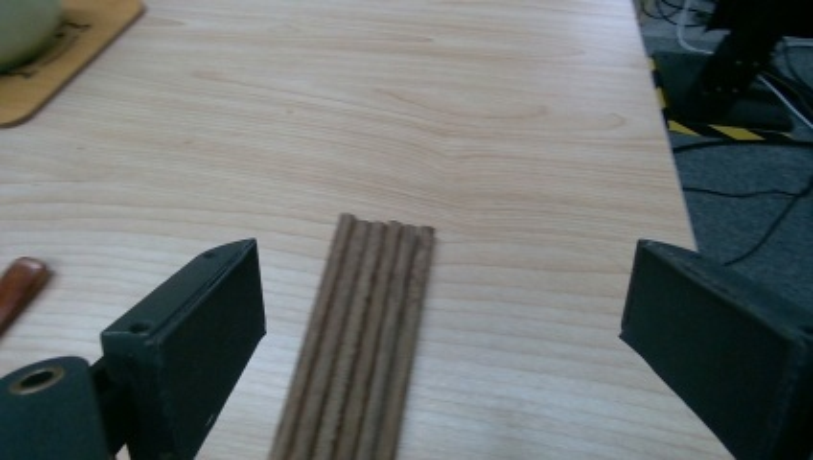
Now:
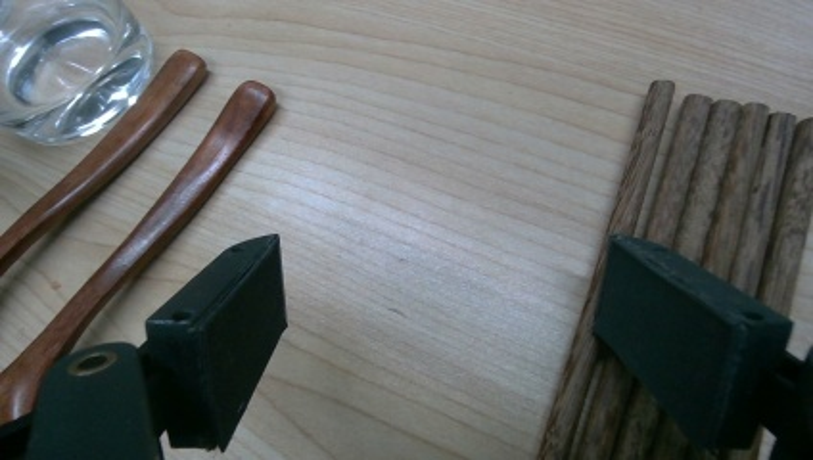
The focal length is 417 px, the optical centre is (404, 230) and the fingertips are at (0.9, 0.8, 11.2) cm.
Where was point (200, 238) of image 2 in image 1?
out of view
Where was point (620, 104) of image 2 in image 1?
[320, 232]
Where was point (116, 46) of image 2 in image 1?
out of view
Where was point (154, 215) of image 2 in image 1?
out of view
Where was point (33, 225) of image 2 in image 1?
out of view
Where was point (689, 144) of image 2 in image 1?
[354, 254]
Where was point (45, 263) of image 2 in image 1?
out of view
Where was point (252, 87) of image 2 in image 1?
[24, 262]
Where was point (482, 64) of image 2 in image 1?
[223, 216]
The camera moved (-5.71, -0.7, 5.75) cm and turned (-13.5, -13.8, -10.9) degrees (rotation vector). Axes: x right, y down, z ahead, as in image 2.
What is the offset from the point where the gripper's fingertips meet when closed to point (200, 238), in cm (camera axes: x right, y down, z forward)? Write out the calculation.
Match in image 1: out of view, so can't triangulate
Estimated depth ≈ 13.5 cm
Right of the camera = (x − centre x) × depth ÷ focal length = (200 − 404) × 13.5 ÷ 417 = -6.6 cm
Down from the camera = (y − centre y) × depth ÷ focal length = (238 − 230) × 13.5 ÷ 417 = 0.3 cm
From the fingertips = (right, down, depth) − fingertips = (-6.6, 0.3, 13.5) − (0.9, 0.8, 11.2) = (-7.5, -0.5, 2.3) cm
Is that point where the fingertips would close? no
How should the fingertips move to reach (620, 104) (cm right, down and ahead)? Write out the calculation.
Match in image 1: (320, 232)
Lens distortion: small
Corrected for the turn = (320, 232) rotated by (13.5, 13.8, 10.9) degrees = (431, 126)
Parallax in x = 431 − 620 = -189 px
Pixels from centre = 431 − 404 = 27 px
Depth = (focal length × move right − pixels from centre × move ahead) ÷ parallax = (417 × (-5.71) − 27 × 5.75) ÷ (-189) = (-2381.07 − 155.25) ÷ (-189) = -2536.32 ÷ (-189) = 13.4 cm
Right of the camera = (x − centre x) × depth ÷ focal length = (620 − 404) × 13.4 ÷ 417 = 6.9 cm
Down from the camera = (y − centre y) × depth ÷ focal length = (104 − 230) × 13.4 ÷ 417 = -4.0 cm
From the fingertips = (right, down, depth) − fingertips = (6.9, -4.0, 13.4) − (0.9, 0.8, 11.2) = (6.0, -4.8, 2.2) cm
Is that point where the fingertips would close? no
